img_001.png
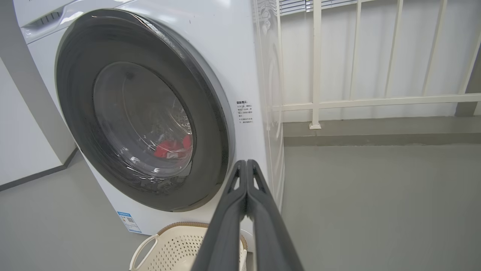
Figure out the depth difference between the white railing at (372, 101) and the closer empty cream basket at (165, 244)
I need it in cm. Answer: About 55.4 centimetres
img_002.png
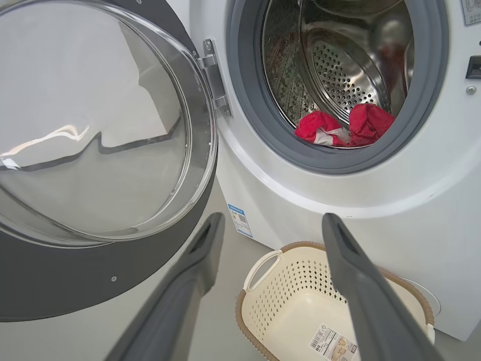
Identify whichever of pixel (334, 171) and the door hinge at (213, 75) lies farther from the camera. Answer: The door hinge at (213, 75)
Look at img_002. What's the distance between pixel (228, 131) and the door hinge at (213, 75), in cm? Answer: About 11.7 centimetres
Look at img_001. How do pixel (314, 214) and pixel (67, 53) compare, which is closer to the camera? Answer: Pixel (67, 53)
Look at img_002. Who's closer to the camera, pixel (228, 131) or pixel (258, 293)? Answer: Pixel (258, 293)
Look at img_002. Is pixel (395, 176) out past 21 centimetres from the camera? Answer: Yes
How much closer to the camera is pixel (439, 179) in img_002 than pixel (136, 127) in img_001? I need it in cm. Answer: 29.0 centimetres
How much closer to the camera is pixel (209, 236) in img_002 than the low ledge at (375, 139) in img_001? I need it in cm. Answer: 100.7 centimetres
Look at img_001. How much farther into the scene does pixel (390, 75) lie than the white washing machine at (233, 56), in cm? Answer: About 72.9 centimetres
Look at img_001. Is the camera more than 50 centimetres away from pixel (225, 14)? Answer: No
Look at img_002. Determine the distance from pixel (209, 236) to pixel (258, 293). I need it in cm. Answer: About 44.4 centimetres
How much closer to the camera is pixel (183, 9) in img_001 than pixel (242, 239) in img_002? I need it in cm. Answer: 47.1 centimetres
